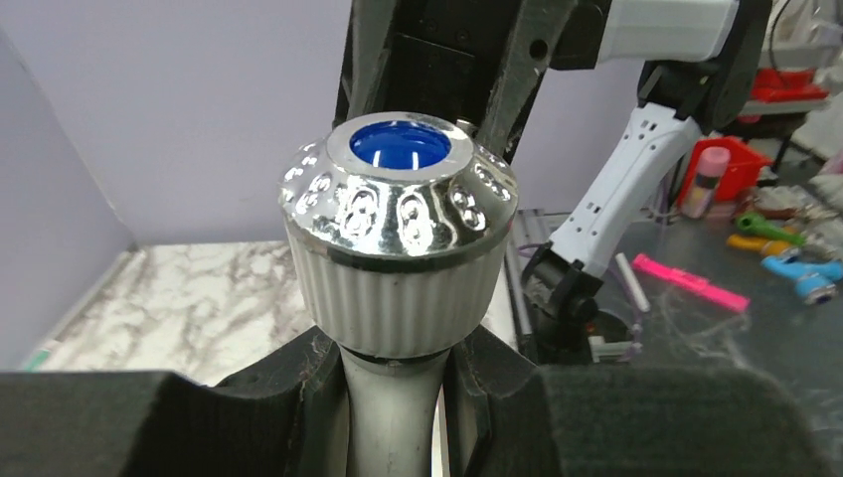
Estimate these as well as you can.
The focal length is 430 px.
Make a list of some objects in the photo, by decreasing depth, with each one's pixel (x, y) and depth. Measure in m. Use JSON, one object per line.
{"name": "red plastic bin", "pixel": [745, 166], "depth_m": 0.774}
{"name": "green plastic toy", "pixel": [753, 223], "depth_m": 0.688}
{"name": "pink plastic strip", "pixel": [699, 285], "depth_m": 0.642}

